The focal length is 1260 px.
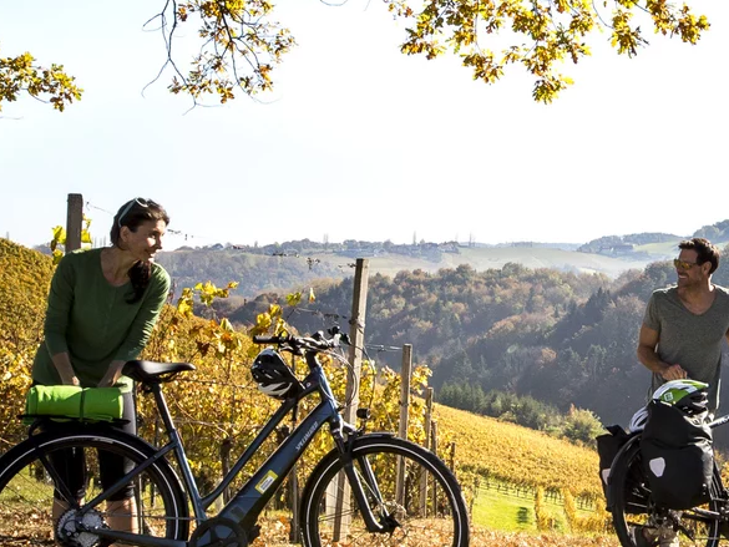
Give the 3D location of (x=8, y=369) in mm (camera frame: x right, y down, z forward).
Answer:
(-4356, 1205, 17124)

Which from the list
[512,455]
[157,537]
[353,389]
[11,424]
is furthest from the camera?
[512,455]

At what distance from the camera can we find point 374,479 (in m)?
5.37

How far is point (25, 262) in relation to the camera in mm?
54061

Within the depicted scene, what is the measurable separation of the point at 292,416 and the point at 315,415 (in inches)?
6.0

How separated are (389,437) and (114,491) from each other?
3.42ft

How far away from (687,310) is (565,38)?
15.0 feet

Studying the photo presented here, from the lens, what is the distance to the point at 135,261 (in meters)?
5.23

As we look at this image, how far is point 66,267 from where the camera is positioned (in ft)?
17.2

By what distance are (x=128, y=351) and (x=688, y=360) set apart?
8.30 feet

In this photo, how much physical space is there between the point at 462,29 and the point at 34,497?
18.7 ft

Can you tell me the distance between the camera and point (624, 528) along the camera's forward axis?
570cm

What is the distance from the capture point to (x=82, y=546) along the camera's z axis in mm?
5046

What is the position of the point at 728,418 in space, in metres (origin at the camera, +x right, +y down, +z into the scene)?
(1.70, 0.68, 5.71)

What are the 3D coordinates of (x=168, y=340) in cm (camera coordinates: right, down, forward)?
(-183, 65, 1293)

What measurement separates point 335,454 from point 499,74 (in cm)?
602

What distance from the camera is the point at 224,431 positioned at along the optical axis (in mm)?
14150

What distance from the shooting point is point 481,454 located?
6768 centimetres

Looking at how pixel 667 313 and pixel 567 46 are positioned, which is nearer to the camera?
pixel 667 313

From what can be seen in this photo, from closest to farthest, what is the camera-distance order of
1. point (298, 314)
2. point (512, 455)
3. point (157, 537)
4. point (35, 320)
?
point (157, 537) → point (298, 314) → point (35, 320) → point (512, 455)

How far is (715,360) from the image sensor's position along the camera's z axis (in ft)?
19.4

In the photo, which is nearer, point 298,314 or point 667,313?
point 667,313

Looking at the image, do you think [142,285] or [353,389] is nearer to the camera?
[142,285]
